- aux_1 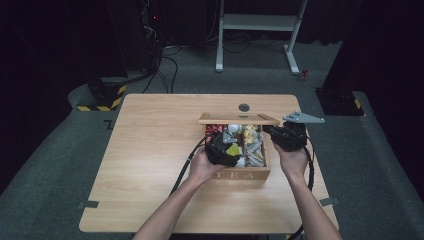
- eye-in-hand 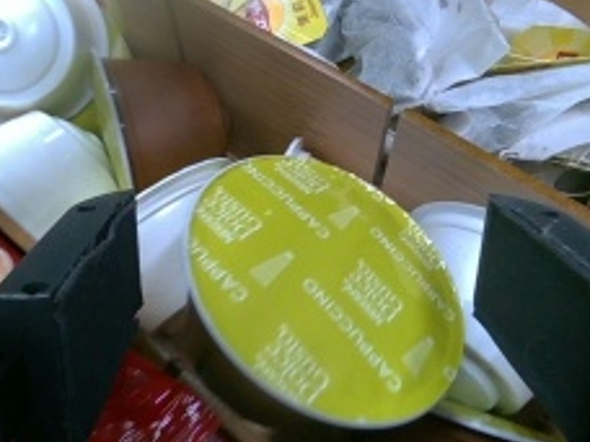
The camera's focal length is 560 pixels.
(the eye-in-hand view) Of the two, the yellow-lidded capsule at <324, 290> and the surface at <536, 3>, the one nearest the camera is the yellow-lidded capsule at <324, 290>.
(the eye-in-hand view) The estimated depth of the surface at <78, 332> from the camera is 2.5 inches.
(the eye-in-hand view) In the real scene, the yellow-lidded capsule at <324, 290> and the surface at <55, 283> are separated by 1.7 inches, point to point.
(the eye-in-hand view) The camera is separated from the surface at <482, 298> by 3.6 inches.
